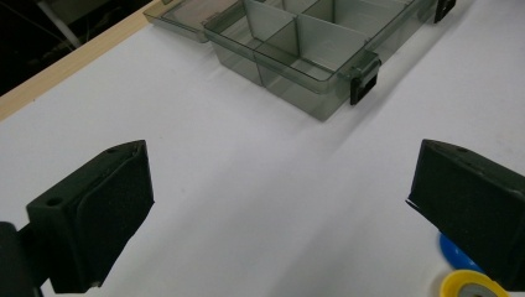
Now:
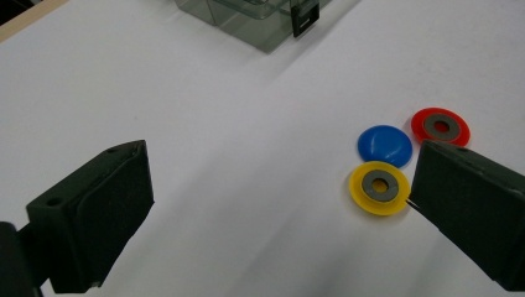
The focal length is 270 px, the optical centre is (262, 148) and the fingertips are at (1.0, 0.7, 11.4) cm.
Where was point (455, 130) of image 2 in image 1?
out of view
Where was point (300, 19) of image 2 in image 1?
[360, 89]
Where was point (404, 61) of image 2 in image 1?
[478, 138]
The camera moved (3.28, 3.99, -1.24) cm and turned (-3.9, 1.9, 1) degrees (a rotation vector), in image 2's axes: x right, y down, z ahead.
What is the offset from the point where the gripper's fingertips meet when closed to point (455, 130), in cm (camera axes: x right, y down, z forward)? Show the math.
Same point in image 1: out of view, so can't triangulate
Estimated depth ≈ 14.4 cm
Right of the camera = (x - centre x) * depth / focal length = (455 - 262) * 14.4 / 270 = 10.3 cm
Down from the camera = (y - centre y) * depth / focal length = (130 - 148) * 14.4 / 270 = -1.0 cm
From the fingertips = (right, down, depth) - fingertips = (10.3, -1.0, 14.4) - (1.0, 0.7, 11.4) = (9.3, -1.7, 3.0) cm
Would closing now pinch that exact spot? no
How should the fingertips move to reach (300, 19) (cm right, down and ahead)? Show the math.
Same point in image 1: (360, 89)
Lens distortion: small
Without the rotation = (360, 89) rotated by (3.9, -1.9, -1) degrees = (350, 69)
Shift in x = 350 - 300 = 50 px
Pixels from centre = 350 - 262 = 88 px
Depth = (focal length * move right - pixels from centre * move ahead) / shift = (270 * 3.28 - 88 * (-1.24)) / 50 = (885.6 - (-109.12)) / 50 = 994.72 / 50 = 19.9 cm
Right of the camera = (x - centre x) * depth / focal length = (300 - 262) * 19.9 / 270 = 2.8 cm
Down from the camera = (y - centre y) * depth / focal length = (19 - 148) * 19.9 / 270 = -9.5 cm
From the fingertips = (right, down, depth) - fingertips = (2.8, -9.5, 19.9) - (1.0, 0.7, 11.4) = (1.8, -10.2, 8.5) cm
Would closing now pinch that exact spot? no
